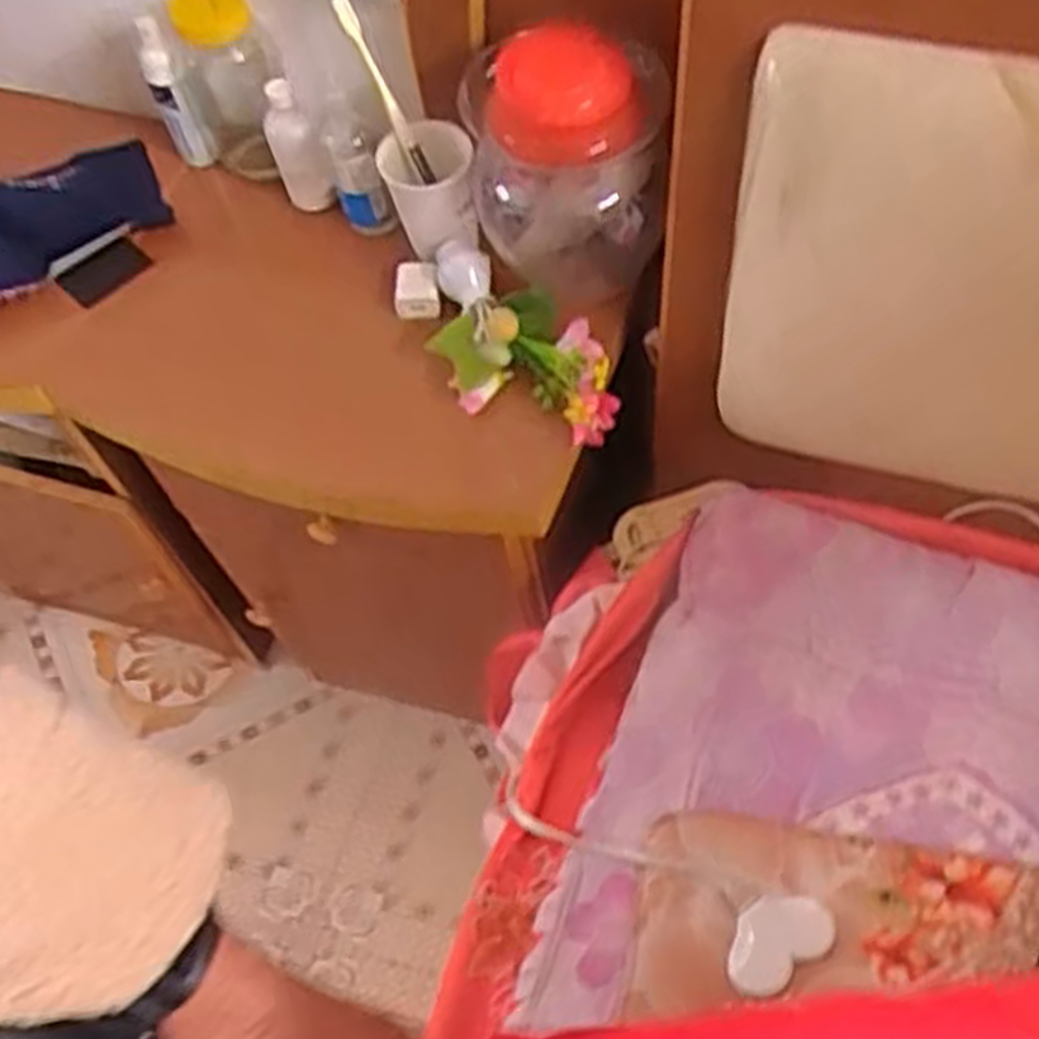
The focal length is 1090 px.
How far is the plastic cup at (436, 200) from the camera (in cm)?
84.2
